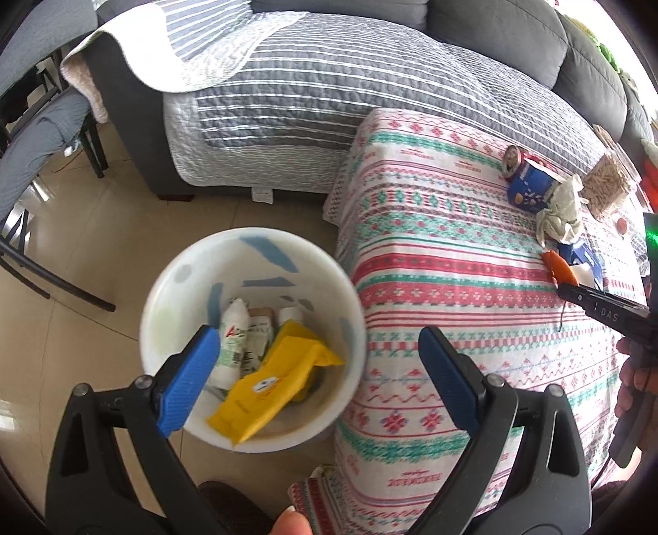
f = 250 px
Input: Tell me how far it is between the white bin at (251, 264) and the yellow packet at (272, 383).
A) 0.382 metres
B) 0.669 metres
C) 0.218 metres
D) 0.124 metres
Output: D)
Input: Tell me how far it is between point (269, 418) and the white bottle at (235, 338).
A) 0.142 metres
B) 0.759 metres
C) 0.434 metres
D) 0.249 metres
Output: A)
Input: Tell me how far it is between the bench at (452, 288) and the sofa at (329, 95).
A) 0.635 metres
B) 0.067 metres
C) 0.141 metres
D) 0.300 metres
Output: D)
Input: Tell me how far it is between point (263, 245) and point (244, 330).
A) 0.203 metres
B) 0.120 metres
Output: B)
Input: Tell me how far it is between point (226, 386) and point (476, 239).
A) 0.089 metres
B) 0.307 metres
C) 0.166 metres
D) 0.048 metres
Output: B)
